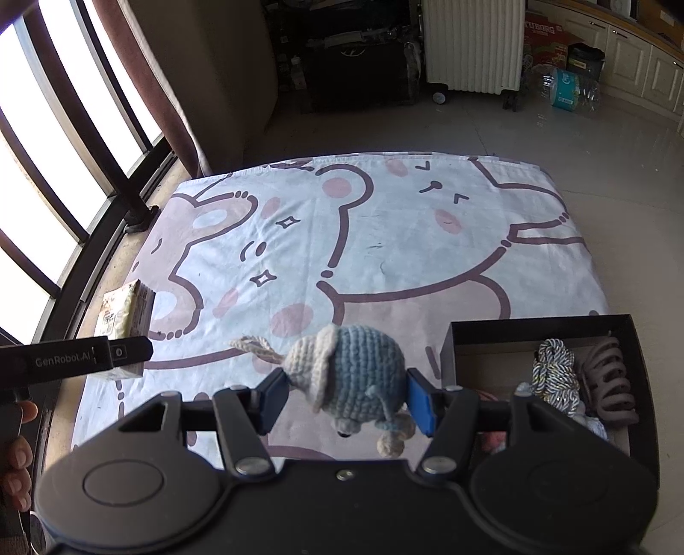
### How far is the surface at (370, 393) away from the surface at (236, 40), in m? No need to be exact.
1.00 m

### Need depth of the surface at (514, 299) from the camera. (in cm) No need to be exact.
33 cm

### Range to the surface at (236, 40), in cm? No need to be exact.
65 cm

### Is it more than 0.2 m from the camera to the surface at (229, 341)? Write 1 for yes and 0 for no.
1

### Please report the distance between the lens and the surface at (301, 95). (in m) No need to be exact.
0.95 m

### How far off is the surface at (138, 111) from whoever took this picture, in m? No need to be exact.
0.56 m

